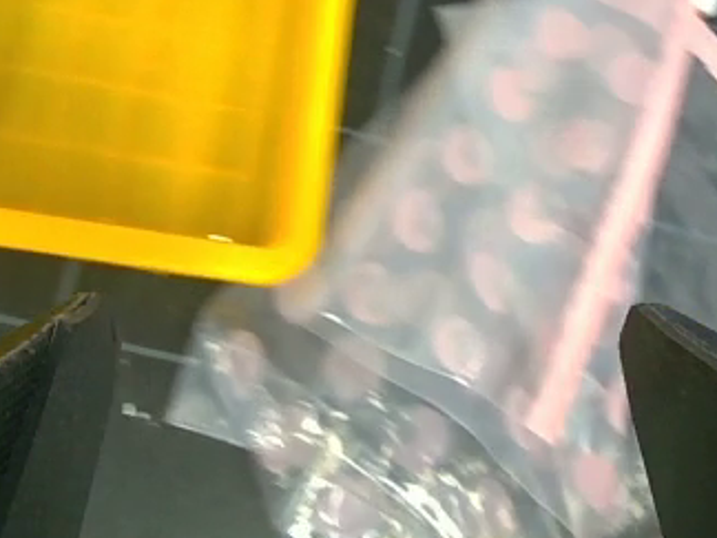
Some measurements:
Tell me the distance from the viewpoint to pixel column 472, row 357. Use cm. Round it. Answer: Looks like 34 centimeters.
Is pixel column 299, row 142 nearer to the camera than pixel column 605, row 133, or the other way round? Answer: The nearer one is pixel column 299, row 142.
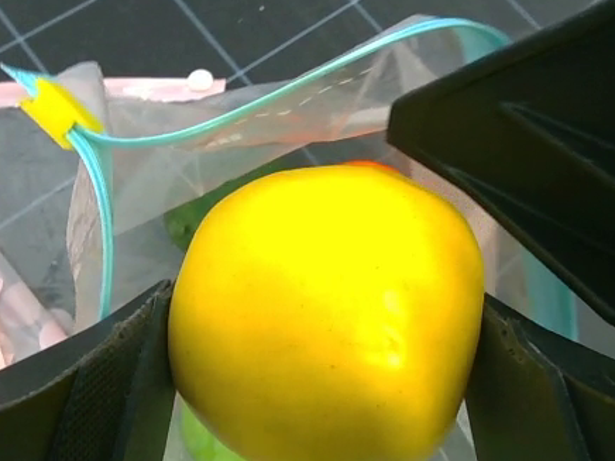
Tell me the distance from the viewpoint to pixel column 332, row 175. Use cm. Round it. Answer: Looks like 12 centimeters.
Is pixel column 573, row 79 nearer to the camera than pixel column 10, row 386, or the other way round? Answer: The nearer one is pixel column 10, row 386.
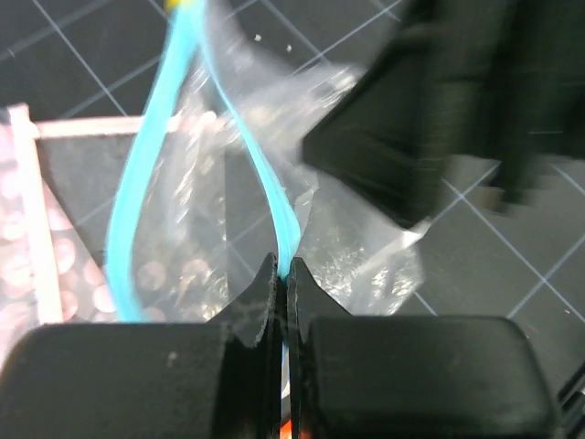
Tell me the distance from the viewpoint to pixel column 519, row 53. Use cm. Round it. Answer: Looks like 10 centimeters.
